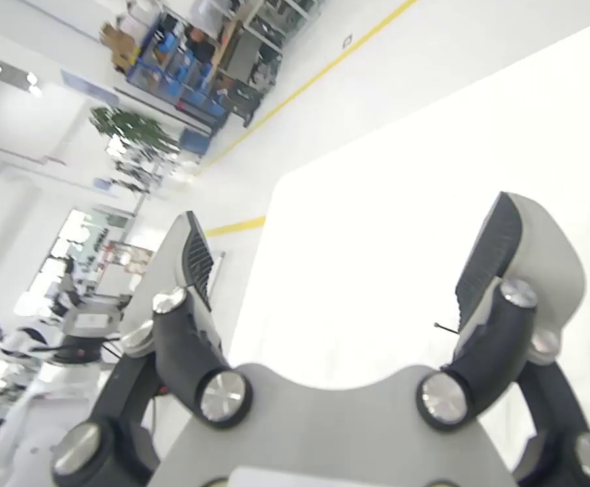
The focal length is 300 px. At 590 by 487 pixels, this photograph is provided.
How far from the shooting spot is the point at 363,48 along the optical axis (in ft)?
6.632

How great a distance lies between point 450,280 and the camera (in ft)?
1.248

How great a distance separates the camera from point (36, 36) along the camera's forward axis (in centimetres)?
389.9

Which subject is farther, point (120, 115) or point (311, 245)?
point (120, 115)

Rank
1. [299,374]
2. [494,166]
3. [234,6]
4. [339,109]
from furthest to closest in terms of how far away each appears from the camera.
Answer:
[234,6] → [339,109] → [299,374] → [494,166]

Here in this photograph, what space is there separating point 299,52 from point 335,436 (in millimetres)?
3907

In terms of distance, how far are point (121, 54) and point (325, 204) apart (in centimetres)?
501.9

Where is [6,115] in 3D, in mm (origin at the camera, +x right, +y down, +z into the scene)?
(-5287, -2454, 5930)

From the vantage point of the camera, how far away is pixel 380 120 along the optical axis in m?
1.658

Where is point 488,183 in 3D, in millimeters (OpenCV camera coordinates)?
(264, -80, 354)

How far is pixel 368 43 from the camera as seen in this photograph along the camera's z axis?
77.63 inches

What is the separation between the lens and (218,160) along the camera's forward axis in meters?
4.688

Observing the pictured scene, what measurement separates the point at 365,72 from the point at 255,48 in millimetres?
2609

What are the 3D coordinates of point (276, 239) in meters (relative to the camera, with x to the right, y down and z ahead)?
(-0.044, -0.018, 0.830)

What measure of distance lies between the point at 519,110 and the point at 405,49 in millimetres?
1697

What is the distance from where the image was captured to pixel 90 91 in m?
4.567

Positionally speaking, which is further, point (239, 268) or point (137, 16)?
point (137, 16)

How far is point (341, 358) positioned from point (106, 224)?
7.432 metres

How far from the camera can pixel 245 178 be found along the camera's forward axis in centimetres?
342.3

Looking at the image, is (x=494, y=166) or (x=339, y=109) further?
(x=339, y=109)

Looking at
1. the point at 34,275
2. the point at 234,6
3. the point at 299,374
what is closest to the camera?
the point at 299,374

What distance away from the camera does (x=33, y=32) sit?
3.883m

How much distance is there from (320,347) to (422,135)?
0.427m
